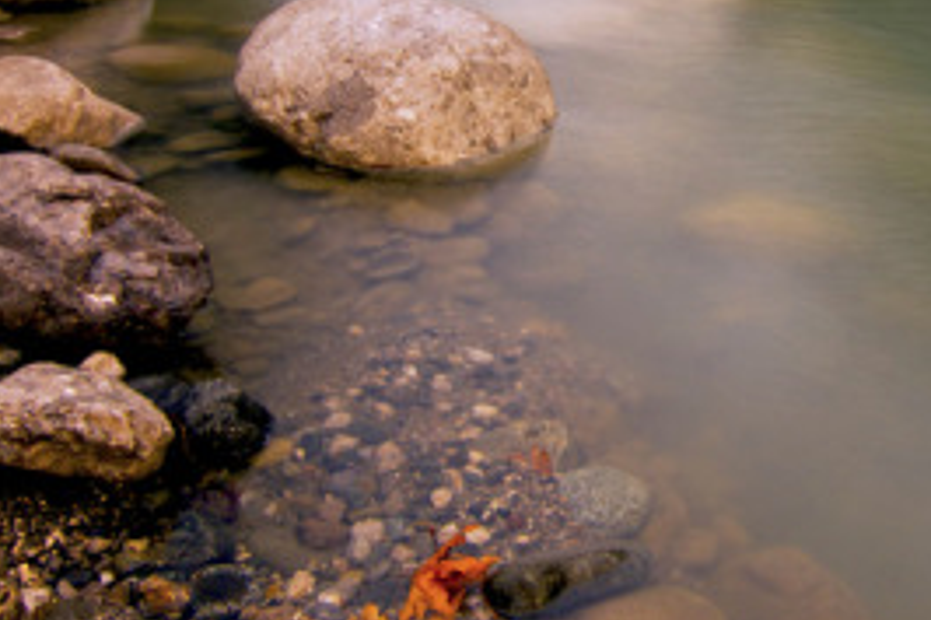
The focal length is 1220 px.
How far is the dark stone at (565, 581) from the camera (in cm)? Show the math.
Edge pixels: (483, 594), (649, 560)
Physical span ≈ 33.6 cm
Span in the image = sqrt((649 - 483)^2 + (594 - 560)^2) = 169 px
Distance from the camera = focal length * physical span / span in the image = 1220 * 33.6 / 169 = 242.6 cm
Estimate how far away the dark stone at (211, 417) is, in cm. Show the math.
Edge pixels: (135, 382), (264, 445)
Physical span ≈ 32.2 cm
Span in the image = sqrt((264 - 135)^2 + (445 - 382)^2) = 144 px
Distance from the camera = focal length * physical span / span in the image = 1220 * 32.2 / 144 = 272.8 cm
